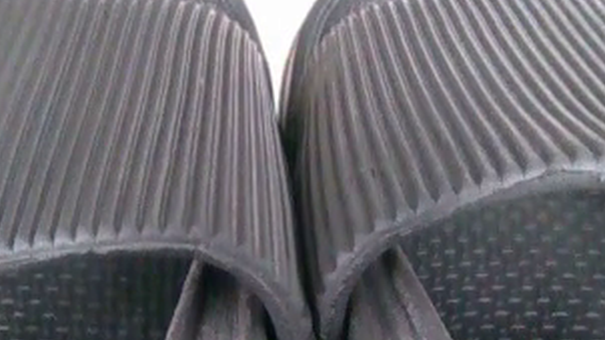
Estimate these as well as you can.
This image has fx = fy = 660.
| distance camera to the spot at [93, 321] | 5.3 inches. |
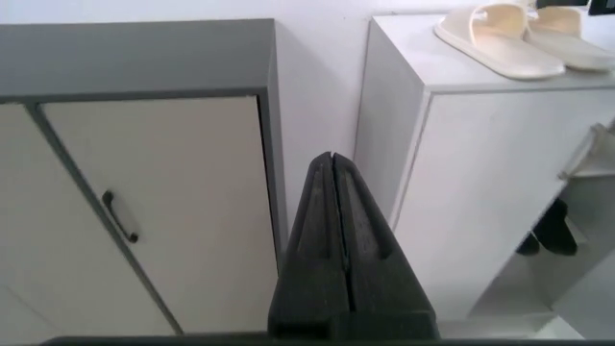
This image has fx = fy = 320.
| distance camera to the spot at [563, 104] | 14.6 inches. |
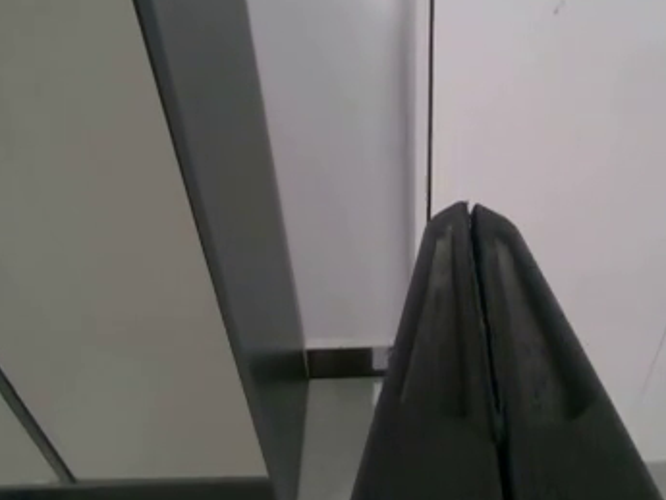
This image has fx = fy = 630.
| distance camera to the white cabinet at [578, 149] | 18.3 inches. |
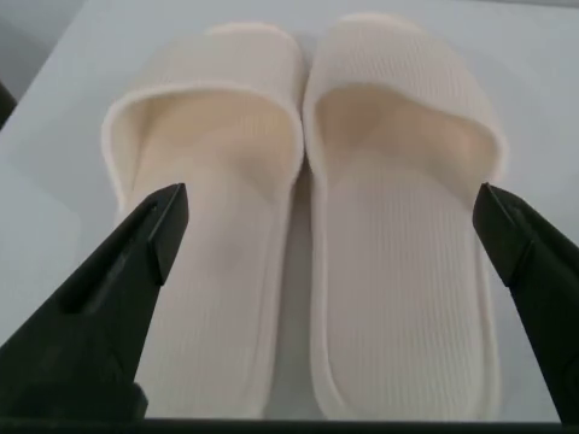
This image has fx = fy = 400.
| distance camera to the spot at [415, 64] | 7.2 inches. |
